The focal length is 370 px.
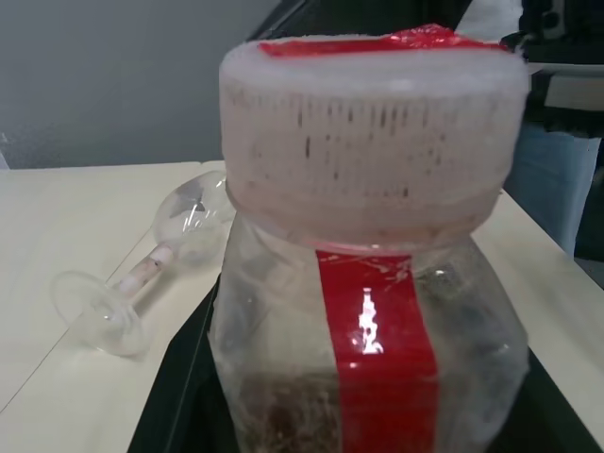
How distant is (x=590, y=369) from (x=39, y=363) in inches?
13.93

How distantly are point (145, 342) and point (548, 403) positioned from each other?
25.3 centimetres

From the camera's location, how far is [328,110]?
0.06 m

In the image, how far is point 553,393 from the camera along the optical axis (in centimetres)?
6.4

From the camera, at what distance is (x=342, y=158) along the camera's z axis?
66 millimetres

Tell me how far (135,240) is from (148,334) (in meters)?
0.14

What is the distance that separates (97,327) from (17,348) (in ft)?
0.20

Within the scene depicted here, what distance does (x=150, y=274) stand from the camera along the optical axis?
29.0 cm

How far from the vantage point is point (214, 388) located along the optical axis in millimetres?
61

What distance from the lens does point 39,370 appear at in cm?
24.5

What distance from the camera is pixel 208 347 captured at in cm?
6.5

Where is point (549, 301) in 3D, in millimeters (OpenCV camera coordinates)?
(181, 54, 270)

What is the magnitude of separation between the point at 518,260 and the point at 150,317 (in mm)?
303

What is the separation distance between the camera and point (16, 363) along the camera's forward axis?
0.825 feet

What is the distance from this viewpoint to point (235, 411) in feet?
0.20

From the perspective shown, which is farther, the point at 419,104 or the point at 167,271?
the point at 167,271

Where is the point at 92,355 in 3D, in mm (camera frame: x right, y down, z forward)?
(-144, 87, 253)

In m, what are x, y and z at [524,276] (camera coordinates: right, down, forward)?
(0.177, 0.038, 0.296)

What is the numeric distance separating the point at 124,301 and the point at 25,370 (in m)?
0.08

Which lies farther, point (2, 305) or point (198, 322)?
point (2, 305)
